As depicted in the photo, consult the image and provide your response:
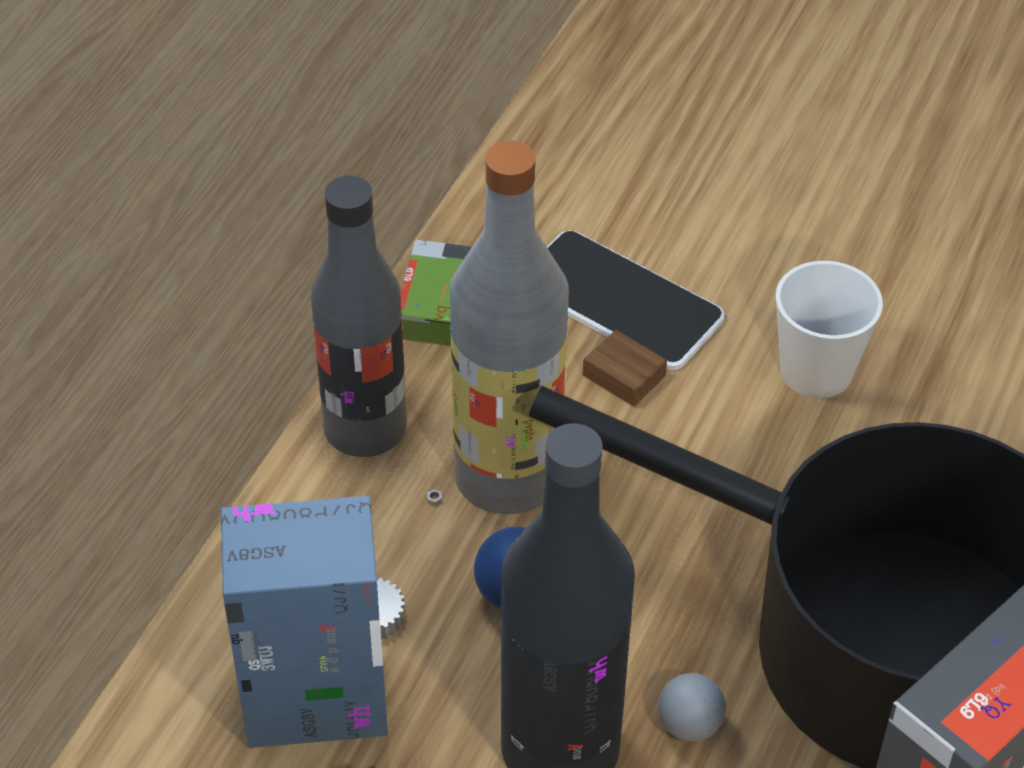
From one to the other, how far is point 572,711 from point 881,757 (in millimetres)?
229

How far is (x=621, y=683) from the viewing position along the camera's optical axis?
126.1cm

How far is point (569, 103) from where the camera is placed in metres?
1.743

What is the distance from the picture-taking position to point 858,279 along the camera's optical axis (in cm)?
151.4

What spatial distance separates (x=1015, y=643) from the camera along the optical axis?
1.060 meters

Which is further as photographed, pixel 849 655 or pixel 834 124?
pixel 834 124

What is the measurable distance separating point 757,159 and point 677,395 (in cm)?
26.1

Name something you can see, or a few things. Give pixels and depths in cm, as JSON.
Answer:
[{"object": "ball", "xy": [691, 707], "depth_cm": 131.8}, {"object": "block", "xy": [624, 367], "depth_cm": 152.8}]

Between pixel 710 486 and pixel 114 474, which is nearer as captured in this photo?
pixel 710 486

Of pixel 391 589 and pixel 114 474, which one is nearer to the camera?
pixel 391 589

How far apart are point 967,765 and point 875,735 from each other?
0.287 m

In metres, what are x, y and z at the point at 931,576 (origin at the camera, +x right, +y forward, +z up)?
(0.283, 1.428, -0.130)

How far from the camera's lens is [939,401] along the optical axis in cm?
153.5

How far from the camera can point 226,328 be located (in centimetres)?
281.9

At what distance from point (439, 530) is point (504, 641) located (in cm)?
22.9

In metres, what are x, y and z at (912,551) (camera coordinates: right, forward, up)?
(0.273, 1.442, -0.114)

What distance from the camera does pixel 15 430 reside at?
8.866 feet

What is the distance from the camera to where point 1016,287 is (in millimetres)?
1610
